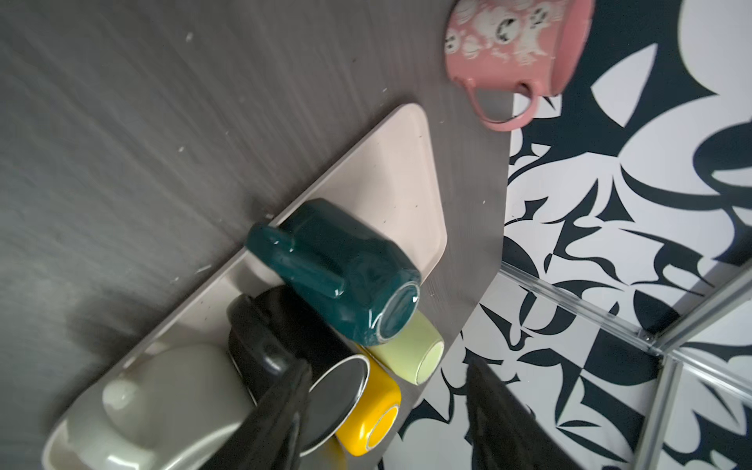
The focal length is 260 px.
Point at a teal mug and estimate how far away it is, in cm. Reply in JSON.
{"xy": [346, 268], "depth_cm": 18.0}
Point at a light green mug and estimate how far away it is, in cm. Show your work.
Position in the image: (411, 355)
Edge pixels: (390, 369), (437, 330)
Size in pixels = sqrt((437 - 390)^2 + (369 - 330)^2) = 61 px
Actual size: about 7.1 cm
Depth = focal length * actual size / size in pixels = 260 * 7.1 / 61 = 30.3 cm
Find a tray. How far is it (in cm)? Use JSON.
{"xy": [382, 183], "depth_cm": 29.9}
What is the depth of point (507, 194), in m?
0.70
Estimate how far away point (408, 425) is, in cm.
74.1
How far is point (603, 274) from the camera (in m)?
0.67
